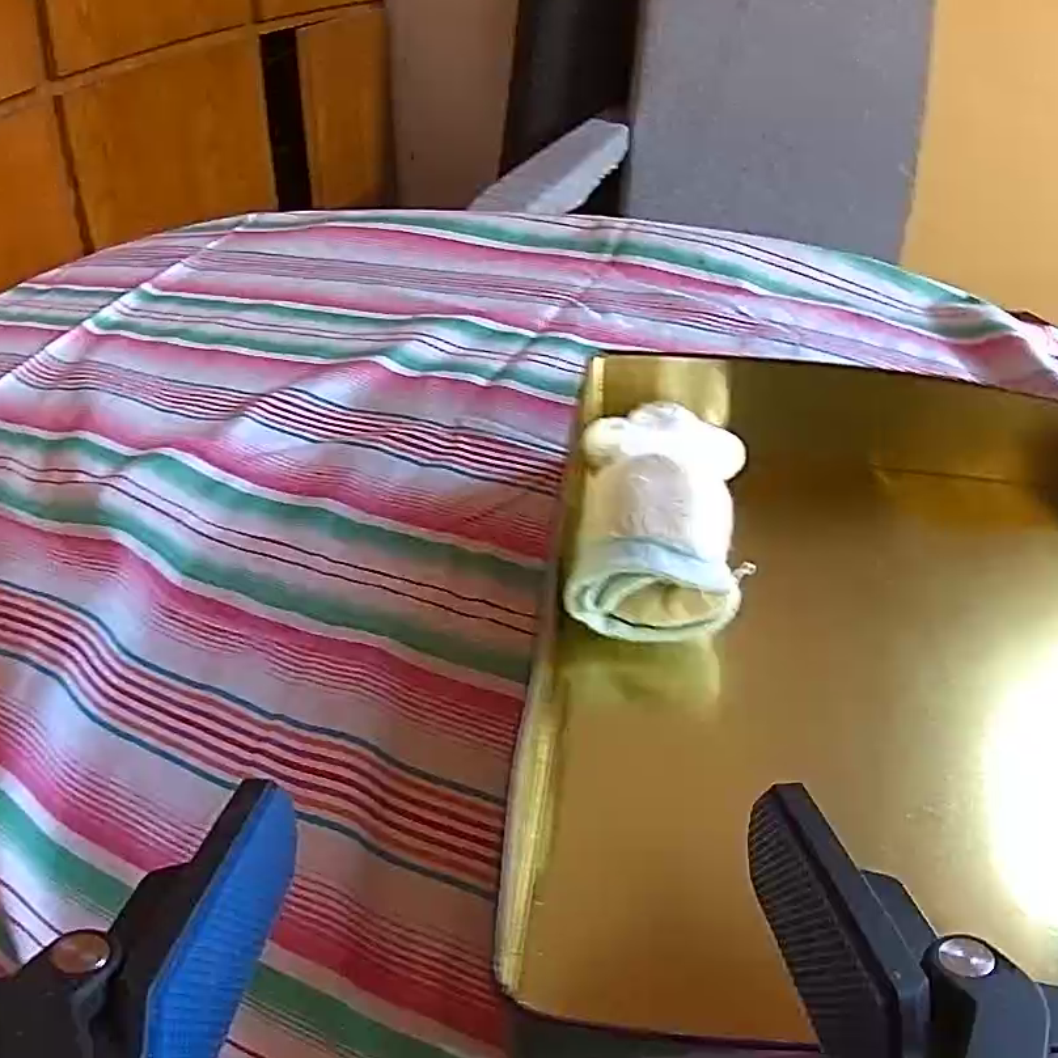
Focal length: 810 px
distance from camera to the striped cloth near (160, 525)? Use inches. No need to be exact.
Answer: 13in
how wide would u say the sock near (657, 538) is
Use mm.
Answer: 54mm
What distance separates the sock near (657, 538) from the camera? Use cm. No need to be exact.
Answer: 25cm
